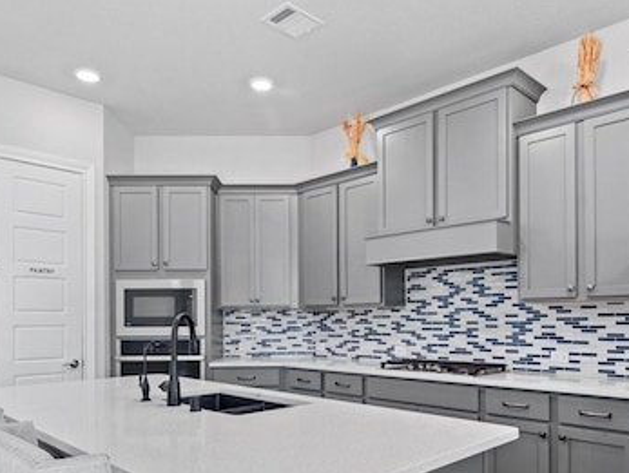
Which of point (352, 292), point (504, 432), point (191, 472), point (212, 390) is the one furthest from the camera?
point (352, 292)

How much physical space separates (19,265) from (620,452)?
155 inches

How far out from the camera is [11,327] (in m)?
3.90

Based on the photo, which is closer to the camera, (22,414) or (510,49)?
(22,414)

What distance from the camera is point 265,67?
3991 millimetres

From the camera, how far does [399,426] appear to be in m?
1.69

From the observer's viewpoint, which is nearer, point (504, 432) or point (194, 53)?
point (504, 432)

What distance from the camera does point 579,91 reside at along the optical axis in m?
3.36

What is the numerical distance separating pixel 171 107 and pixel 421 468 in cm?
406

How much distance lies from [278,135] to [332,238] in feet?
4.38

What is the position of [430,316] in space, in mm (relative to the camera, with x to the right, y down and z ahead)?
(879, 615, 4165)

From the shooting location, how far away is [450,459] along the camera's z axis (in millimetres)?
1334

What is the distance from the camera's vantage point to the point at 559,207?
319 centimetres

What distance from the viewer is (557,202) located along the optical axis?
10.5 ft

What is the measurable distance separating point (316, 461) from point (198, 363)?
3376 millimetres

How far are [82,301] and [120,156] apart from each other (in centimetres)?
138

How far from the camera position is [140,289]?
181 inches

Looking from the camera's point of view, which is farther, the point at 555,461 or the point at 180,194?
the point at 180,194

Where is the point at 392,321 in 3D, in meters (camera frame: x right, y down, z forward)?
(0.63, 0.70, 4.45)

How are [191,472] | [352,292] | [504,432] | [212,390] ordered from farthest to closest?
[352,292] → [212,390] → [504,432] → [191,472]

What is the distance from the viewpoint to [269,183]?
204 inches

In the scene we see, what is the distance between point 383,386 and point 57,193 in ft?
9.18

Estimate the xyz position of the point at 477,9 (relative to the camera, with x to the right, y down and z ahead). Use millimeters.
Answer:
(891, -1206, 3236)
